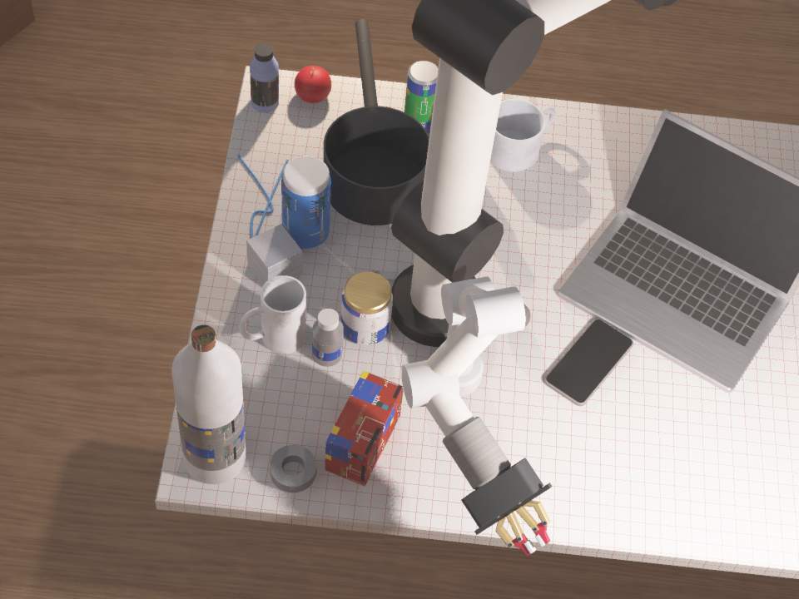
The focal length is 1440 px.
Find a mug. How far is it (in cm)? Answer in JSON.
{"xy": [519, 134], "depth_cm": 240.6}
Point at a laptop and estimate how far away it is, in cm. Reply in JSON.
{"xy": [696, 254], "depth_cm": 227.4}
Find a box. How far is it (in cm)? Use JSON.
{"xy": [363, 428], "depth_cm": 197.7}
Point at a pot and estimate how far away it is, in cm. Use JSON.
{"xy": [373, 151], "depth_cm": 236.5}
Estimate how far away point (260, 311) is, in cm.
206.6
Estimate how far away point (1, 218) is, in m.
3.07
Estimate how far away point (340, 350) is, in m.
2.11
